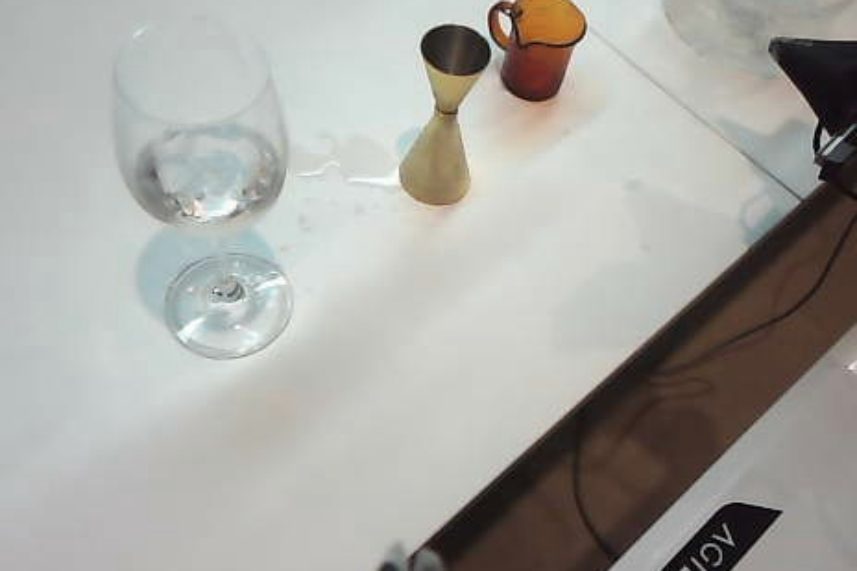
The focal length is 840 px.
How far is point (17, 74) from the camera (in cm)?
59.6
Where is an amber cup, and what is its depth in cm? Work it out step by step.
Pixel: (549, 24)
Opposite edges: (507, 54), (584, 34)
Apparent size = √((584 − 507)² + (54 − 34)²) = 80 px
Real size ≈ 5.9 cm
Depth = focal length × real size ÷ apparent size = 840 × 5.9 ÷ 80 = 62.0 cm
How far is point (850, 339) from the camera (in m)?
0.620
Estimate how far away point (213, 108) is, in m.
0.412
